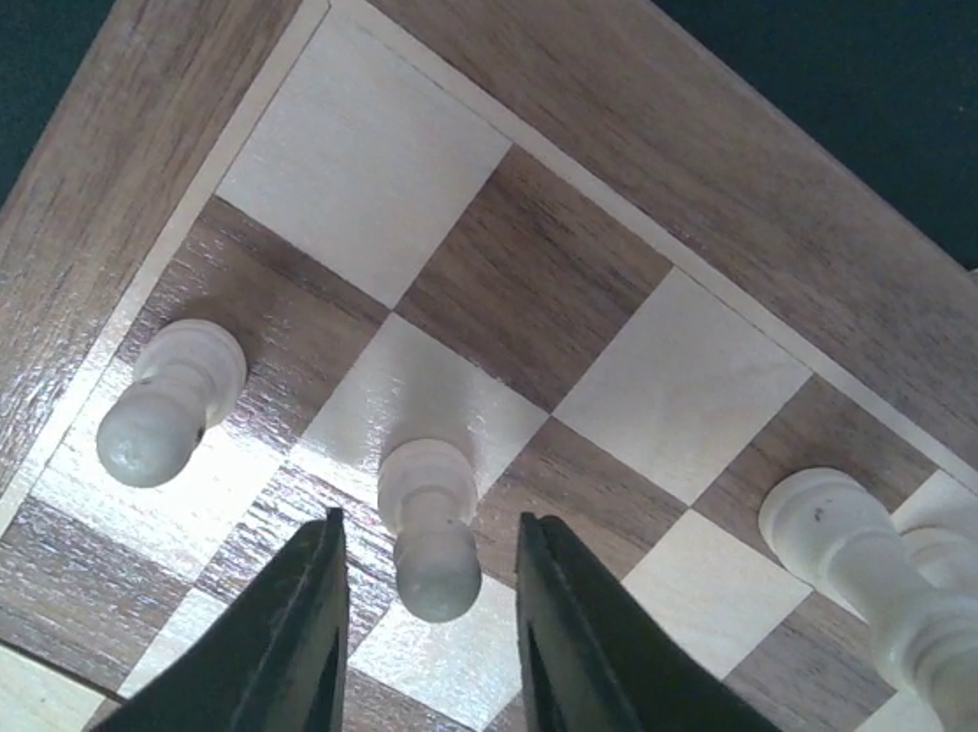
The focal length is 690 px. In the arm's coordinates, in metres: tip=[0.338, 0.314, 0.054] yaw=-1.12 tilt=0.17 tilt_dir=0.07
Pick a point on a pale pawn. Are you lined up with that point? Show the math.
Pale pawn: pixel (431, 495)
Where the gripper would land: (432, 551)
Offset right in the image: about 0.000 m
Offset up in the image: about 0.005 m
Image right, in the arm's axes = (cos(yaw), sin(yaw)) = (cos(-1.12), sin(-1.12)) = (0.436, -0.900)
Image up, in the arm's axes = (-sin(yaw), cos(yaw)) = (0.900, 0.436)
Move = offset right * image right + offset up * image up = 0.000 * (0.436, -0.900) + 0.005 * (0.900, 0.436) = (0.005, 0.002) m
Target = tip + move = (0.338, 0.314) + (0.005, 0.002) = (0.343, 0.316) m
Length of the move = sqrt(0.005^2 + 0.002^2) = 0.005 m
Lined up (within 0.02 m)? 0.005 < 0.02, so yes
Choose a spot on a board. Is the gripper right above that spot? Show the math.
Board: pixel (596, 83)
Where the gripper would land: (432, 551)
Offset right in the image: about 0.025 m
Offset up in the image: about 0.062 m
Image right, in the arm's axes = (cos(yaw), sin(yaw)) = (cos(-1.12), sin(-1.12)) = (0.436, -0.900)
Image up, in the arm's axes = (-sin(yaw), cos(yaw)) = (0.900, 0.436)
Move = offset right * image right + offset up * image up = 0.025 * (0.436, -0.900) + 0.062 * (0.900, 0.436) = (0.067, 0.005) m
Target = tip + move = (0.338, 0.314) + (0.067, 0.005) = (0.405, 0.319) m
Length of the move = sqrt(0.067^2 + 0.005^2) = 0.067 m
Lined up (within 0.02 m)? 0.067 >= 0.02, so no
